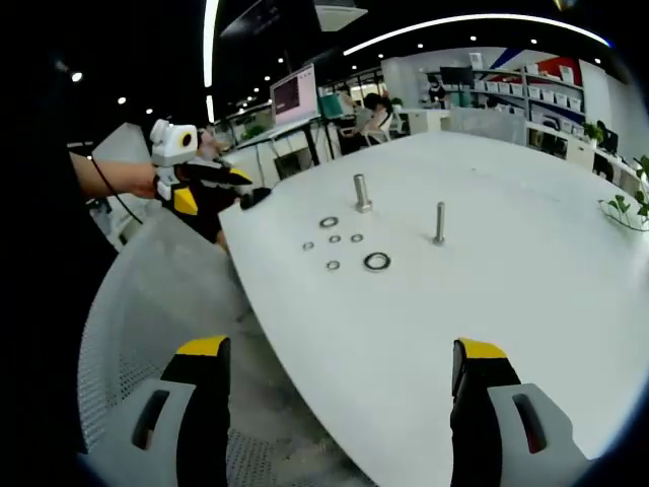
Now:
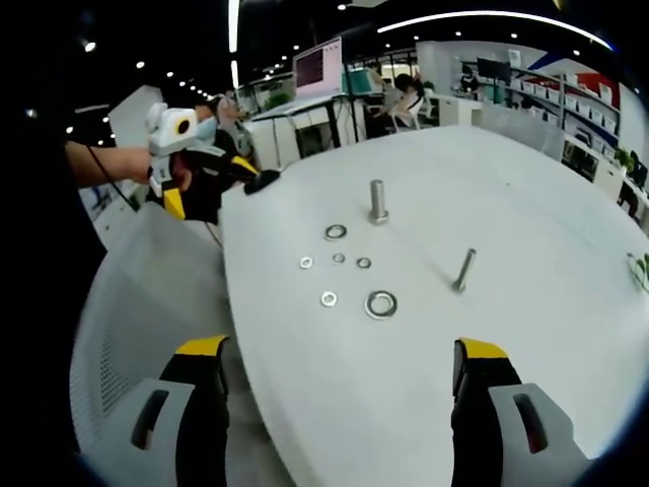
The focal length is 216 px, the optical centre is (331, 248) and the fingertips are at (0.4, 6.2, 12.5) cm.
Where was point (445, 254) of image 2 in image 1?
[423, 222]
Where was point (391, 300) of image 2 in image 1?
[385, 258]
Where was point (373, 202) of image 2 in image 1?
[358, 194]
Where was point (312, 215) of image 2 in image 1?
[306, 214]
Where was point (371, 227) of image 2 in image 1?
[359, 215]
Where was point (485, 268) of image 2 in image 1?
[462, 229]
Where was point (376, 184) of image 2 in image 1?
[358, 177]
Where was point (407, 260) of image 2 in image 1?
[392, 230]
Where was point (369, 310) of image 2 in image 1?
[367, 266]
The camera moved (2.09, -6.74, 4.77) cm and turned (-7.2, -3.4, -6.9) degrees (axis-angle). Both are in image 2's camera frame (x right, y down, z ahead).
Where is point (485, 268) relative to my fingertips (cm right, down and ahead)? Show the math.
Same point in image 1: (462, 229)
Lens distortion: too large to triangulate
Depth ≈ 21.6 cm
Right of the camera ≈ 18.8 cm
Down from the camera ≈ 2.4 cm
From the fingertips = (right, down, depth) - fingertips = (18.8, 2.4, 21.6) - (0.4, 6.2, 12.5) = (18.4, -3.8, 9.1) cm
Between the fingers? no
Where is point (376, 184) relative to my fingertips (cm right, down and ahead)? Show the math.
Same point in image 1: (358, 177)
Lens distortion: small
Corrected for the turn = (358, 177) rotated by (7.2, 3.4, 6.9) degrees = (383, 149)
Shift in y = 149 - 184 = -35 px
Pixels from centre = 149 - 248 = -99 px
Depth = (focal length * move down - pixels from centre * move ahead) / shift = (216 * (-6.74) - (-99) * 4.77) / (-35) = (-1455.84 - (-472.23)) / (-35) = -983.61 / (-35) = 28.1 cm
Right of the camera ≈ 6.1 cm
Down from the camera ≈ -8.8 cm
From the fingertips = (right, down, depth) - fingertips = (6.1, -8.8, 28.1) - (0.4, 6.2, 12.5) = (5.7, -15.0, 15.6) cm
Between the fingers? no
